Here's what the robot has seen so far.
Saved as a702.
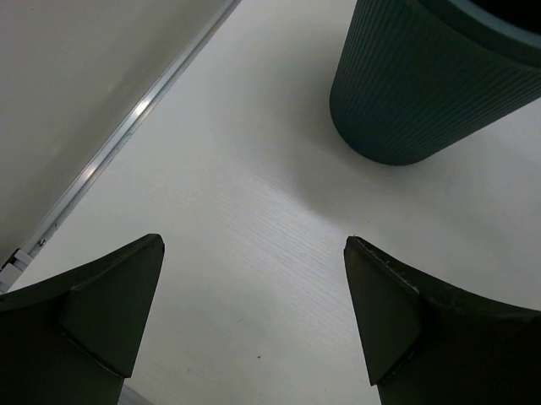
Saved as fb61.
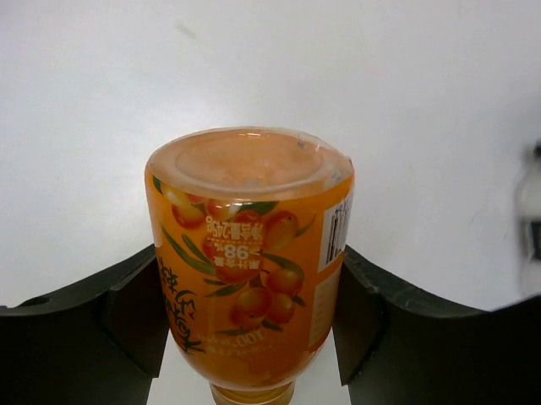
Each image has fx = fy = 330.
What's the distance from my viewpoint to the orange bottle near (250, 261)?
about 8.2cm
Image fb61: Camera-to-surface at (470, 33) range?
about 30.9cm
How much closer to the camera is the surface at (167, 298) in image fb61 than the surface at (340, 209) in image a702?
29.5cm
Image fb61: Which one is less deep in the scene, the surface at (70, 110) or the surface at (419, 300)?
the surface at (419, 300)
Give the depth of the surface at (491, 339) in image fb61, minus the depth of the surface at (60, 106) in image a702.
-32.7cm
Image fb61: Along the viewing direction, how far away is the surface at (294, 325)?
about 9.5cm
